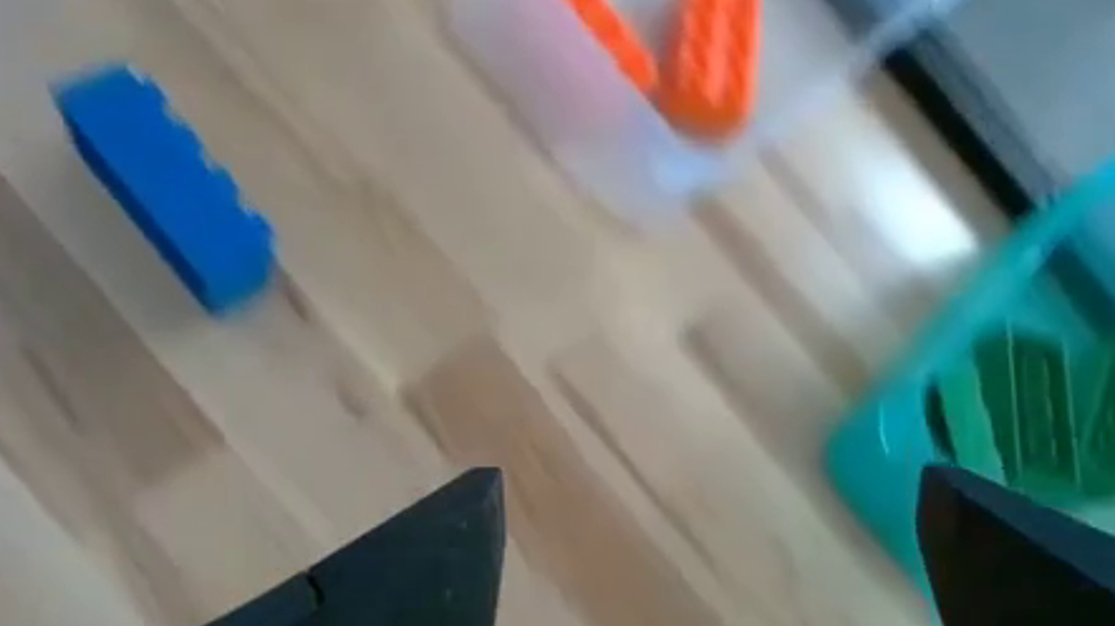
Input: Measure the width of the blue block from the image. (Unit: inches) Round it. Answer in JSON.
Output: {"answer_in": 1}
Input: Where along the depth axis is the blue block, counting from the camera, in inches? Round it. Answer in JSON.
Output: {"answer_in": 9}
